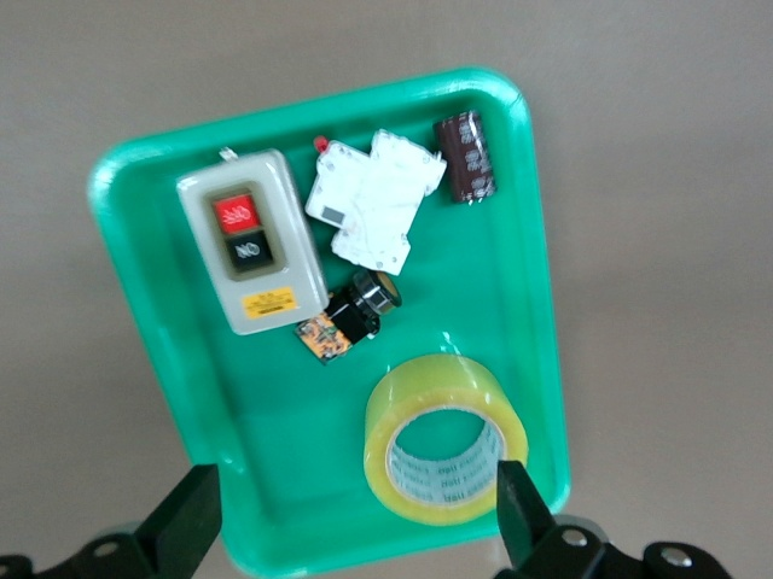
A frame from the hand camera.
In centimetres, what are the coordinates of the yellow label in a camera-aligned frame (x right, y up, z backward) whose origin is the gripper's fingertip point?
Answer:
(-5.5, 5.9, -10.8)
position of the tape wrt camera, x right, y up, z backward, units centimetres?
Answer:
(4.3, -14.3, -33.9)
